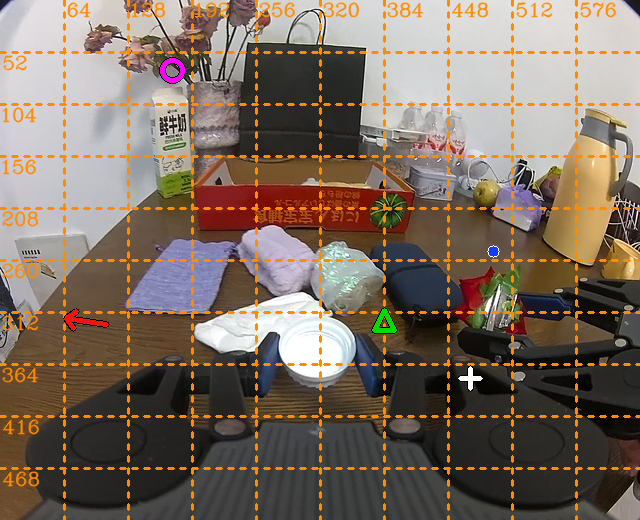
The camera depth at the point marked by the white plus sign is 8.0 cm.
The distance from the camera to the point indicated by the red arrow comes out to 23.2 cm.
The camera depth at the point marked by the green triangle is 27.6 cm.
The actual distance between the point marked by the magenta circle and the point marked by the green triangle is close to 73.1 cm.
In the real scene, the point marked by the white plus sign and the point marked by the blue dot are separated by 43.1 cm, point to point.
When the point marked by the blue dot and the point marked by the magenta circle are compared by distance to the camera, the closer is the point marked by the blue dot.
